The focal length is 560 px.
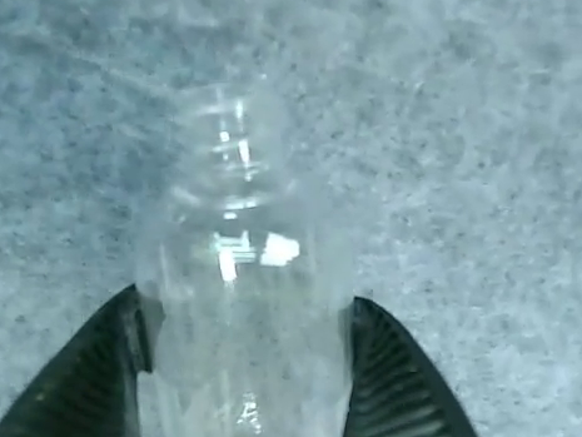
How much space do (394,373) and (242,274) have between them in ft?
0.135

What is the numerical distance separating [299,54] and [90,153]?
1.99 inches

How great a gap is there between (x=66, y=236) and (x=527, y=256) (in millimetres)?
111

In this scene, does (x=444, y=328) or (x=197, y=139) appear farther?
(x=444, y=328)

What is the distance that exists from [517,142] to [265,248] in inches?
2.51

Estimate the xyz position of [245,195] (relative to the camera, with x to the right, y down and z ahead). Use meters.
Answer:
(-0.010, -0.005, 0.121)

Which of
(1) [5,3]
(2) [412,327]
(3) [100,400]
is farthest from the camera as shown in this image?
(2) [412,327]

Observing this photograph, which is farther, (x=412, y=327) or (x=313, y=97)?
(x=412, y=327)

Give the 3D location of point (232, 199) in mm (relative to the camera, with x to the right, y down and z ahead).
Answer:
(-13, -4, 121)

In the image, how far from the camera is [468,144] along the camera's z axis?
132mm

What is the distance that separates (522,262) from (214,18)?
3.72 inches

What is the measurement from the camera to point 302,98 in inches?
4.90

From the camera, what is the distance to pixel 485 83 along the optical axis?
0.128 m

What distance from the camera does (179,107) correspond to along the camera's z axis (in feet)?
0.398

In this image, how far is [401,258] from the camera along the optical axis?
139mm

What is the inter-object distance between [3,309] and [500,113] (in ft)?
0.406

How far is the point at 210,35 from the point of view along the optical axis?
0.118m

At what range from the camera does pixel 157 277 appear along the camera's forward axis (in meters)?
0.124

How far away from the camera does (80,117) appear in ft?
0.392

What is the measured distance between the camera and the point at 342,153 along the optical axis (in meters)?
0.129

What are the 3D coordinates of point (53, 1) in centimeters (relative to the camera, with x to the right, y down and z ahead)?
(-4.8, -4.4, 11.2)

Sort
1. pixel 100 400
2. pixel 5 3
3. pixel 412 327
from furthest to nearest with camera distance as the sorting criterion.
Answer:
1. pixel 412 327
2. pixel 5 3
3. pixel 100 400

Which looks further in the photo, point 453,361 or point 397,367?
point 453,361
